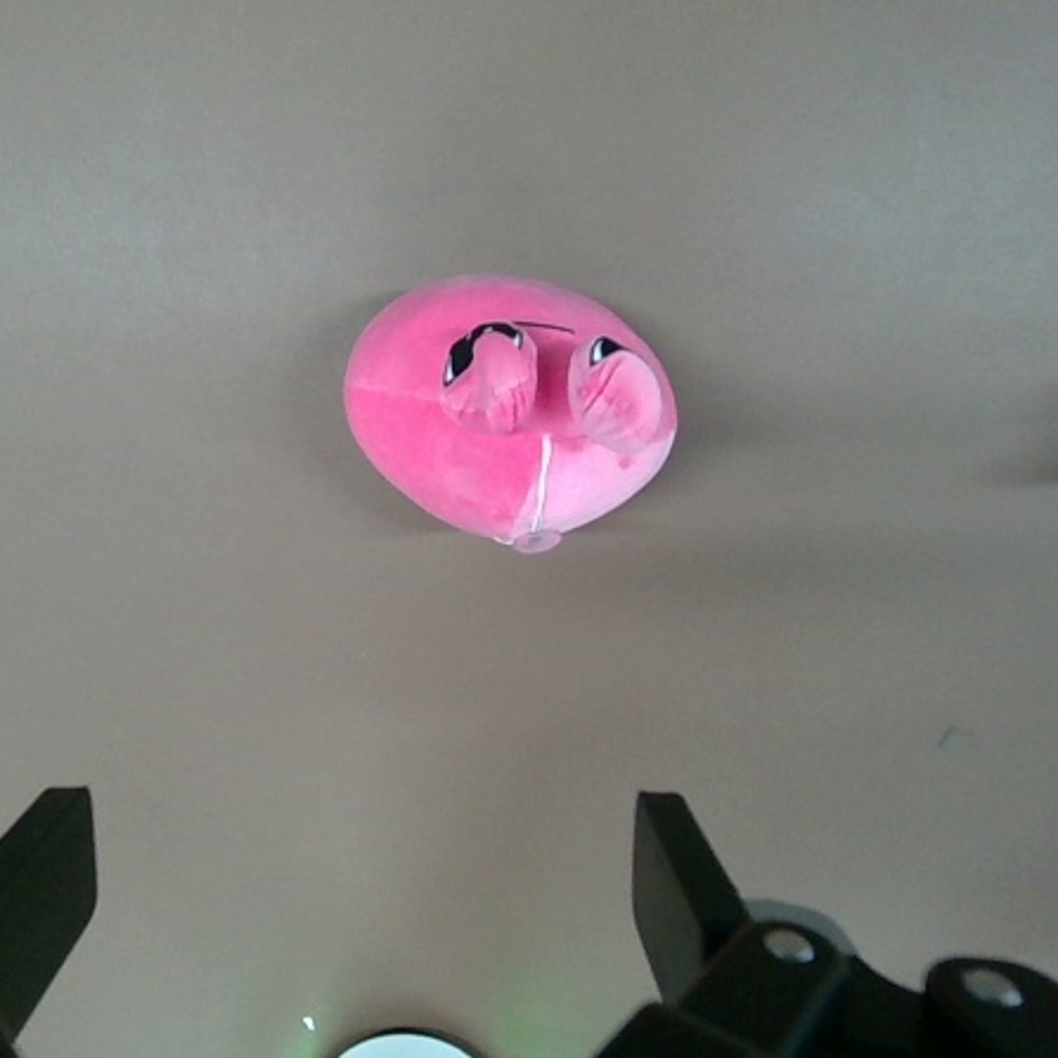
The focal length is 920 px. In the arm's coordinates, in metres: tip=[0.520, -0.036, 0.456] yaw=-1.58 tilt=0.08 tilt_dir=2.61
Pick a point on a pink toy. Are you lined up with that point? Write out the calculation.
Pink toy: pixel (512, 405)
Where the gripper would land: (430, 506)
Gap right in the image ~ 0.041 m
Gap up in the image ~ 0.062 m
Image right, in the arm's axes = (cos(yaw), sin(yaw)) = (cos(-1.58), sin(-1.58)) = (-0.009, -1.000)
Image up, in the arm's axes = (-sin(yaw), cos(yaw)) = (1.000, -0.009)
Move = gap right * image right + gap up * image up = 0.041 * (-0.009, -1.000) + 0.062 * (1.000, -0.009) = (0.062, -0.042) m
New position = tip + move = (0.520, -0.036) + (0.062, -0.042) = (0.582, -0.078) m
Distance to move = sqrt(0.062**2 + (-0.042)**2) = 0.075 m
Lined up (within 0.02 m)? 0.075 >= 0.02, so no
